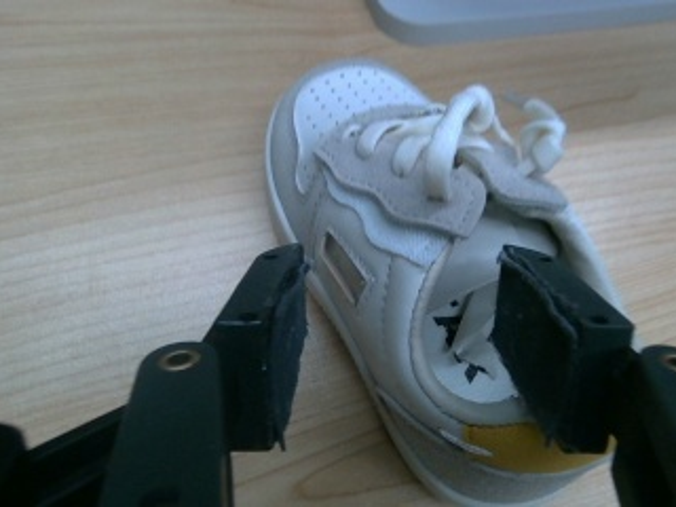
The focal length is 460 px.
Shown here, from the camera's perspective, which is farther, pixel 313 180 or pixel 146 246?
pixel 146 246

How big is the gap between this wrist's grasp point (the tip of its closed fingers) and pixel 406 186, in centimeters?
2.5

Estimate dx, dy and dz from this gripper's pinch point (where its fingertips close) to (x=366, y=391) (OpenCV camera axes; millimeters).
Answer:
(-5, 39, 41)

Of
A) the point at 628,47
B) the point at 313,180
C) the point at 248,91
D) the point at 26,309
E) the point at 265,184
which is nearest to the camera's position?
the point at 313,180

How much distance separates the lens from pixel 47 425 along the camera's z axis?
143mm

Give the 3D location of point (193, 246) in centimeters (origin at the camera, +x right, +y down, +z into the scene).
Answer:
(-5.4, -0.3, 17.3)

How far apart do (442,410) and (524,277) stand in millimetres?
30

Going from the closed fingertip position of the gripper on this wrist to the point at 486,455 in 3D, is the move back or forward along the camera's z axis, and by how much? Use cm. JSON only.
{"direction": "back", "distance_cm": 2.4}

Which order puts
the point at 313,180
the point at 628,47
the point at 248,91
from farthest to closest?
1. the point at 628,47
2. the point at 248,91
3. the point at 313,180

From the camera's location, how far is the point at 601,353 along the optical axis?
6.9cm

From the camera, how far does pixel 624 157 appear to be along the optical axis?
20.9 centimetres

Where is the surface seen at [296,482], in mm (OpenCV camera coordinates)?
(-12, 70, 141)

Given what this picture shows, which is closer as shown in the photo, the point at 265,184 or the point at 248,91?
the point at 265,184

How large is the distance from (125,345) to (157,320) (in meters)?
0.01

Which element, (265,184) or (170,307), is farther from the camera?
(265,184)

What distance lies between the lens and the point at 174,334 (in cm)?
15.8

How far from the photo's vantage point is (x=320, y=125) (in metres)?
0.14

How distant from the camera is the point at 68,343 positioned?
0.15 metres

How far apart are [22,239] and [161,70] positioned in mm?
94

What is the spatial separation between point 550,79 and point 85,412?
9.76 inches

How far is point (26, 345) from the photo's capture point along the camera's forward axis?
0.503ft

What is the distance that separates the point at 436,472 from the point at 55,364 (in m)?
0.12

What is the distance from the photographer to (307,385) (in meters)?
0.15

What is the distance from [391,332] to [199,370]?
0.131ft

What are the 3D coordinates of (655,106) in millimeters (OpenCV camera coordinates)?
(163, -76, 226)

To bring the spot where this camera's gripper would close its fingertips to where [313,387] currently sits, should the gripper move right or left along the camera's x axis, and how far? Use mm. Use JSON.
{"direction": "left", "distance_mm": 23}

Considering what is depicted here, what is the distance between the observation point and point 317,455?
14.4 centimetres
